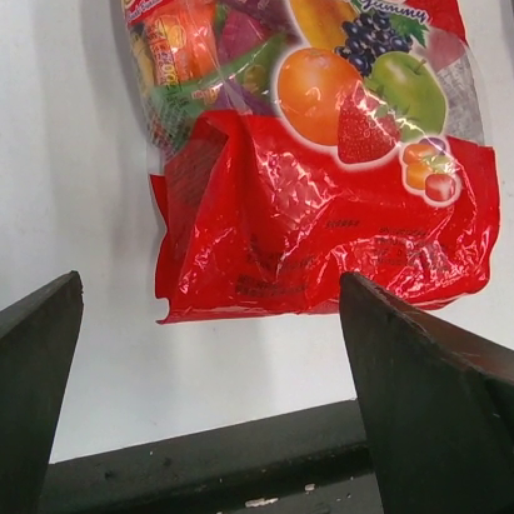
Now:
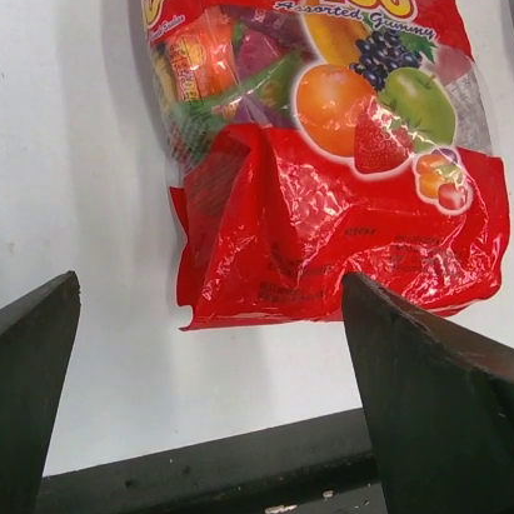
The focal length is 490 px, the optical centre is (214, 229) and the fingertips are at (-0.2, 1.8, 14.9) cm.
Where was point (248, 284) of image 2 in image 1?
[226, 277]
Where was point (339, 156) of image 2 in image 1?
[321, 145]
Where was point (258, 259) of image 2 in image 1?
[236, 252]
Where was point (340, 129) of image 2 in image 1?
[323, 116]
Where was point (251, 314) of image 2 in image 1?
[230, 308]
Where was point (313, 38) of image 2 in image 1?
[297, 19]
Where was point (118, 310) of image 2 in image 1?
[98, 302]
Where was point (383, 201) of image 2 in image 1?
[367, 193]
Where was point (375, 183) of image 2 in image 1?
[360, 173]
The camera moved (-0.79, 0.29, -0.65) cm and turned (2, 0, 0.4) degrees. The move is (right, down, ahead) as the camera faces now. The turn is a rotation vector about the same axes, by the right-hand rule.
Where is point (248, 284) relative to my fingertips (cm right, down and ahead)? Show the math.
Match in image 1: (226, 277)
Lens distortion: small
Without the rotation = (226, 277) rotated by (-2, 0, -0.4) degrees = (226, 294)
Disparity in x = 226 - 248 = -22 px
Pixels from centre = 226 - 214 = 12 px
Depth = (focal length · move right - pixels from centre · move ahead) / disparity = (490 · (-0.79) - 12 · (-0.65)) / (-22) = (-387.1 - (-7.8)) / (-22) = -379.3 / (-22) = 17.2 cm
Right of the camera = (x - centre x) · depth / focal length = (248 - 214) · 17.2 / 490 = 1.2 cm
Down from the camera = (y - centre y) · depth / focal length = (284 - 229) · 17.2 / 490 = 1.9 cm
Offset = (right, down, depth) - fingertips = (1.2, 1.9, 17.2) - (-0.2, 1.8, 14.9) = (1.4, 0.1, 2.3) cm
If I closed now, would that point be between the fingertips? no
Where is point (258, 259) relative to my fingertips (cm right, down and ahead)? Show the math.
Match in image 1: (236, 252)
Lens distortion: small
Without the rotation = (236, 252) rotated by (-2, 0, -0.4) degrees = (236, 269)
Disparity in x = 236 - 258 = -22 px
Pixels from centre = 236 - 214 = 22 px
Depth = (focal length · move right - pixels from centre · move ahead) / disparity = (490 · (-0.79) - 22 · (-0.65)) / (-22) = (-387.1 - (-14.3)) / (-22) = -372.8 / (-22) = 16.9 cm
Right of the camera = (x - centre x) · depth / focal length = (258 - 214) · 16.9 / 490 = 1.5 cm
Down from the camera = (y - centre y) · depth / focal length = (259 - 229) · 16.9 / 490 = 1.0 cm
Offset = (right, down, depth) - fingertips = (1.5, 1.0, 16.9) - (-0.2, 1.8, 14.9) = (1.7, -0.8, 2.0) cm
If I closed now, would that point be between the fingertips? no
